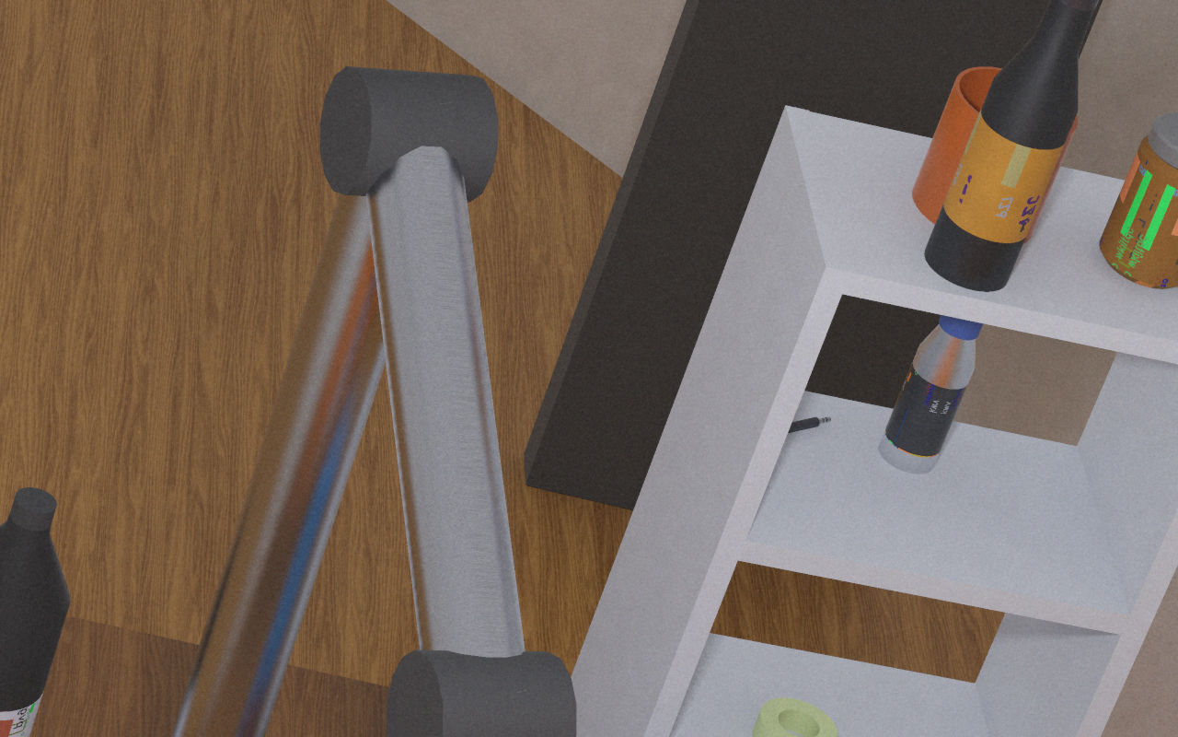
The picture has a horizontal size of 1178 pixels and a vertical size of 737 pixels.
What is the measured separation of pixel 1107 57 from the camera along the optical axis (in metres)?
6.016

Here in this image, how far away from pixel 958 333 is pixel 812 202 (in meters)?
0.195

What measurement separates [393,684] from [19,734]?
58.0cm

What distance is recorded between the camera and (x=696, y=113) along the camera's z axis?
5.615m

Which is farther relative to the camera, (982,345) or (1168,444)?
(982,345)

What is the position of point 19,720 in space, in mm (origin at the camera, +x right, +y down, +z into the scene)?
(-407, 252, 3523)

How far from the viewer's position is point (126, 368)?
5841mm

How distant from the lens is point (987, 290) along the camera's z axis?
10.861ft

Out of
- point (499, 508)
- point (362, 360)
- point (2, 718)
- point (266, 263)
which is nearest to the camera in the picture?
point (499, 508)

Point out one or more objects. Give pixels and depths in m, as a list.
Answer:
- plug [807,424]: 3.532 m

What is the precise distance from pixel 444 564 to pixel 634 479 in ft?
9.347

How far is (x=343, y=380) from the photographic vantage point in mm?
3277

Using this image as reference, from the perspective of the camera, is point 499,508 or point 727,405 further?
point 727,405

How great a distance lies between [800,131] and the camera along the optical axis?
3419 mm

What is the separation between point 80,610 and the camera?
5417 mm

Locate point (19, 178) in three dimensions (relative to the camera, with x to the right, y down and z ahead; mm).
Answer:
(-708, -236, 6122)

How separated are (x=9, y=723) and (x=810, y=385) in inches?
95.05

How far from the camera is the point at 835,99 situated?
561.2 centimetres
